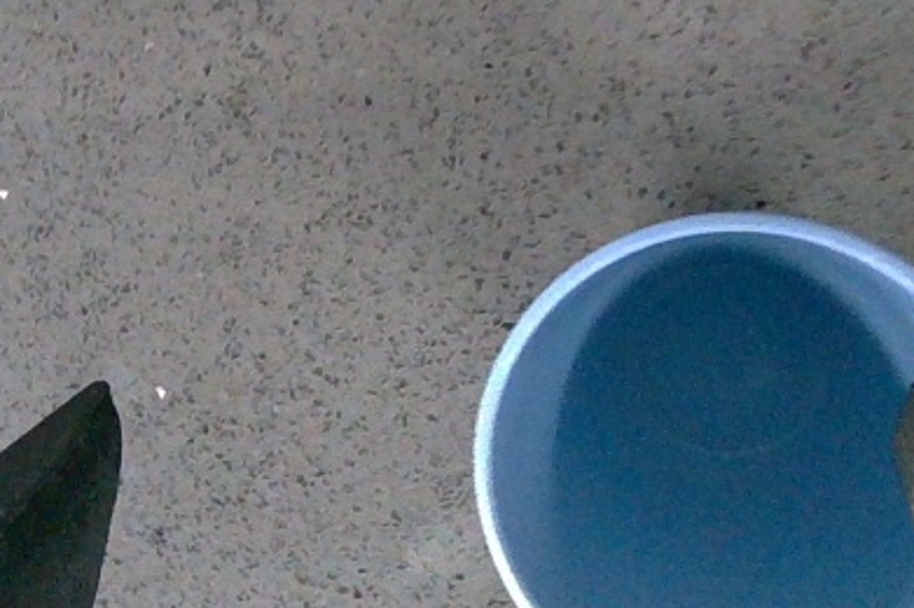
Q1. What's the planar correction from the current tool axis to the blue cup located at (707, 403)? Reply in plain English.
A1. Move 0.066 meters right and 0.086 meters down.

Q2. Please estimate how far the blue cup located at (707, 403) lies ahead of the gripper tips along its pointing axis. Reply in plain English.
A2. The blue cup located at (707, 403): 0.100 meters.

